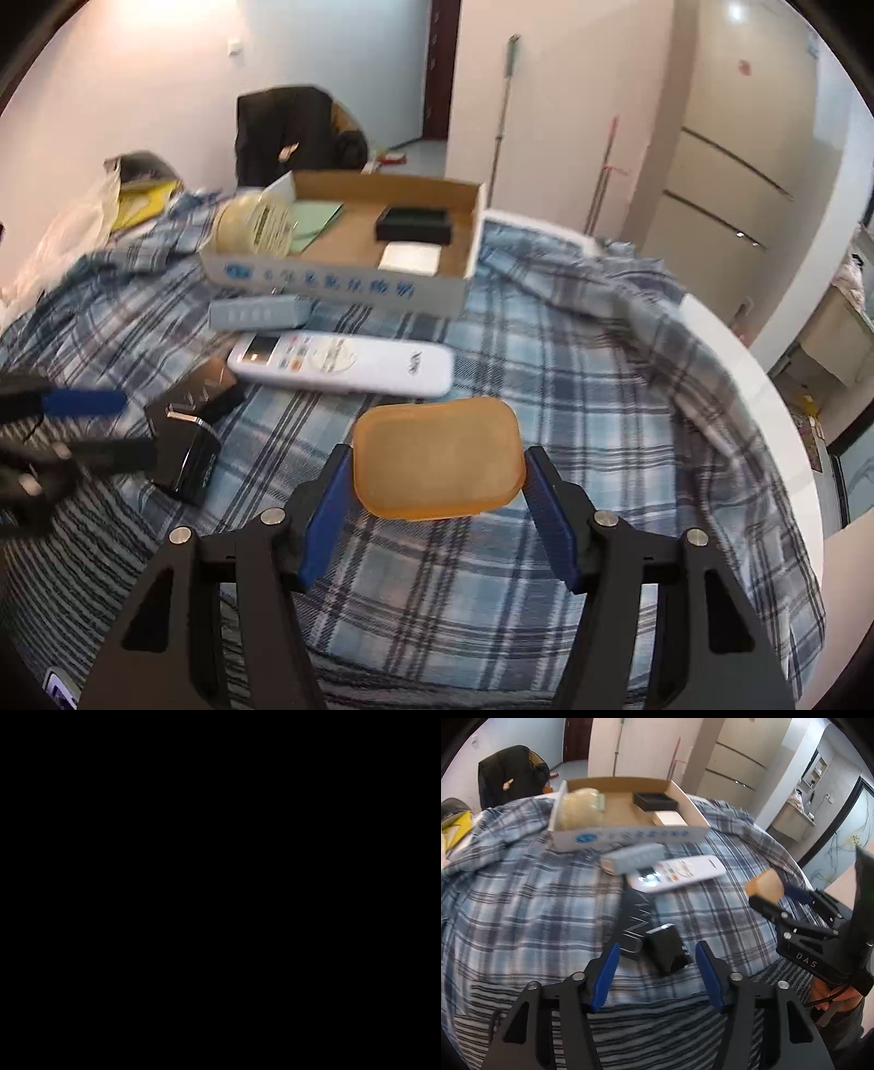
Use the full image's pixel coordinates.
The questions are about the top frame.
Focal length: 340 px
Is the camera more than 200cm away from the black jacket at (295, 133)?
no
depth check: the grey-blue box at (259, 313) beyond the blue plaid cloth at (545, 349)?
no
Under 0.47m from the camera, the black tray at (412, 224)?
yes
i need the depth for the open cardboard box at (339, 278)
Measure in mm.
232mm
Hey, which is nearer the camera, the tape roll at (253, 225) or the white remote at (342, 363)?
the white remote
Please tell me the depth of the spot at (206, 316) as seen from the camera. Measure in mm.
231mm
